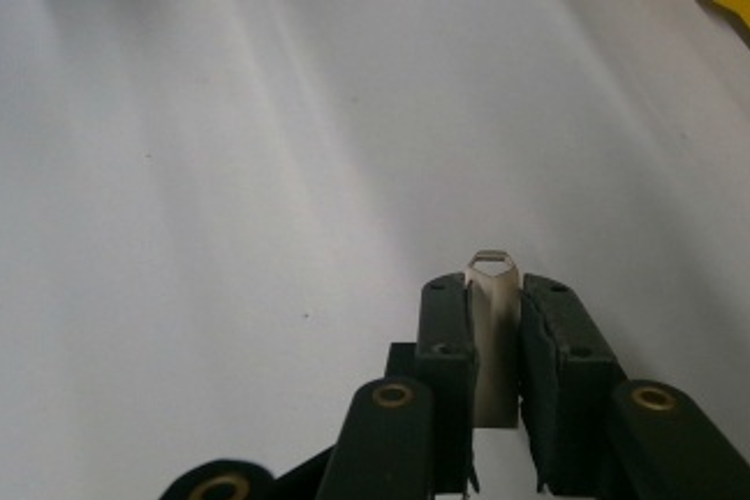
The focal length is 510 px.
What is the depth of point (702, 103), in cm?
15.6
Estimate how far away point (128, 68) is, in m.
0.183
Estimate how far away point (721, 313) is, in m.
0.139
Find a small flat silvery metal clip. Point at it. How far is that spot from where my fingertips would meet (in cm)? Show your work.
Where the fingertips would meet: at (483, 306), depth ≈ 11.2 cm
Small flat silvery metal clip: at (494, 336), depth ≈ 9.1 cm
Ahead = object depth - fingertip depth = 9.1 - 11.2 = -2.1 cm
Right of the fingertips ≈ 0.0 cm
Down from the fingertips ≈ 0.4 cm
Distance = √(ahead² + right² + down²) = √((-2.1)² + 0.0² + 0.4²) = 2.1 cm
